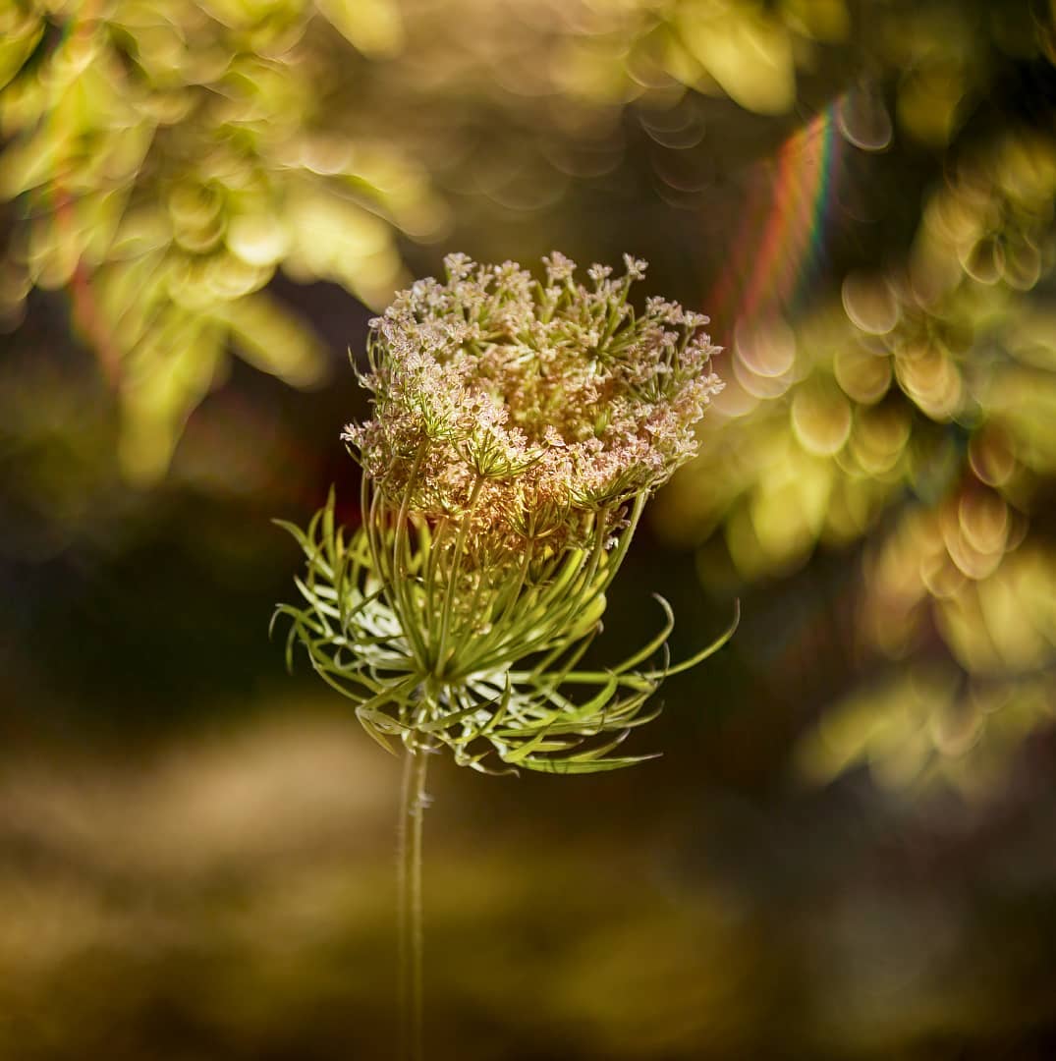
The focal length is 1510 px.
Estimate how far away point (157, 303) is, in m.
0.217
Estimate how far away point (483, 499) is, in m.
0.155
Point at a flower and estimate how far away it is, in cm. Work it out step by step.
Pixel: (504, 512)
Edges: (432, 745), (572, 265)
Span in the image = sqrt((572 - 432)**2 + (745 - 265)**2) = 500 px
Physical span ~ 5.3 cm
Depth = focal length * physical span / span in the image = 1510 * 5.3 / 500 = 16.0 cm
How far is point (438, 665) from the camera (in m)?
0.157
